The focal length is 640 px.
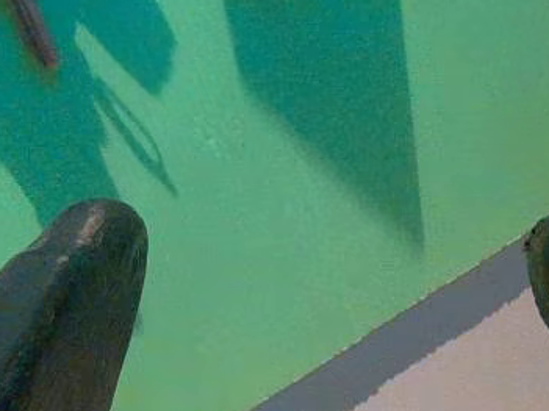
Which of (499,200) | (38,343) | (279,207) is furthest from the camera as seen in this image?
(499,200)

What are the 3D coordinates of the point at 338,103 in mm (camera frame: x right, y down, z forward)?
(25, -39, 244)

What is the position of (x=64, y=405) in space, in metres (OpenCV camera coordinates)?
(-0.023, 0.022, 0.072)

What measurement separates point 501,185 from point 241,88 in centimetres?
14.8

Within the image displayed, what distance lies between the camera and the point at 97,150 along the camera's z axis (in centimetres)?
21.0

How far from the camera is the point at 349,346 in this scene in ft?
0.98

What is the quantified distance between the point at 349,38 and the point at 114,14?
0.09 m

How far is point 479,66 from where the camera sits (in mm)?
267

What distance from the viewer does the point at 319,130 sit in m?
0.24

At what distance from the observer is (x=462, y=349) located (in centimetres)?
37.2

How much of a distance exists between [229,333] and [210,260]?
0.04 m

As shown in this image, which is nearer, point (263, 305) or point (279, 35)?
point (279, 35)

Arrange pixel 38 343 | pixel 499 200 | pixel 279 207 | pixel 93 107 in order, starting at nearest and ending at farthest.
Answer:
pixel 38 343, pixel 93 107, pixel 279 207, pixel 499 200

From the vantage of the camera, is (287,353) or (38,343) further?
(287,353)

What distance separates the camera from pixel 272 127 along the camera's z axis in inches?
9.28

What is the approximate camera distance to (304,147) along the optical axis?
0.24 metres

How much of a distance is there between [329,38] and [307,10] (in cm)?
1.4

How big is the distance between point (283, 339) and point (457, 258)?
0.316ft

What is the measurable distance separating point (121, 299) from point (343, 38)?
0.17 m

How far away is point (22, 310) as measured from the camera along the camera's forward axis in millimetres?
69

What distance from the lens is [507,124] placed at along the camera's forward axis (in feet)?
0.94

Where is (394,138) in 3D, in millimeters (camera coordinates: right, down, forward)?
(50, -28, 262)
